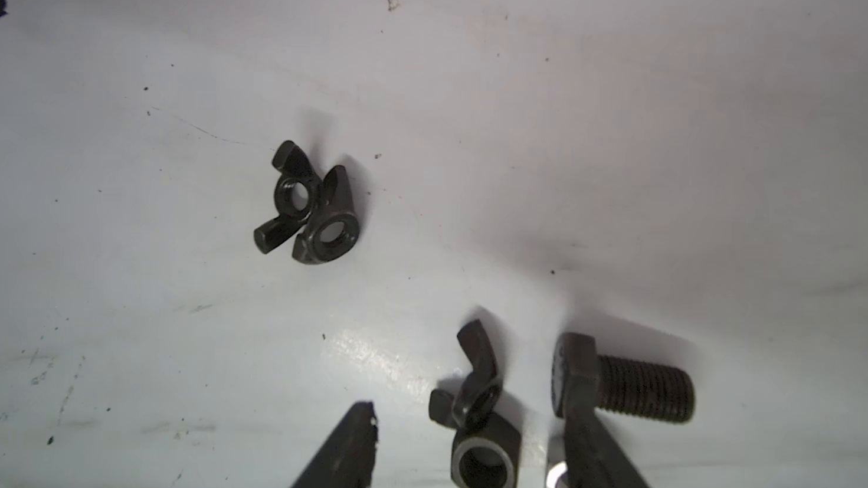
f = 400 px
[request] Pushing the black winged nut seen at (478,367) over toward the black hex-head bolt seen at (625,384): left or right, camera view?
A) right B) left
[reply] A
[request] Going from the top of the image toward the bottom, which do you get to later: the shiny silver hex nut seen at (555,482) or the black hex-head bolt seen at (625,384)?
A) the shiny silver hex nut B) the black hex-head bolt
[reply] A
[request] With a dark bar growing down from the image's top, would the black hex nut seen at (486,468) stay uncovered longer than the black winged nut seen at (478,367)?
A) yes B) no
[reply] A
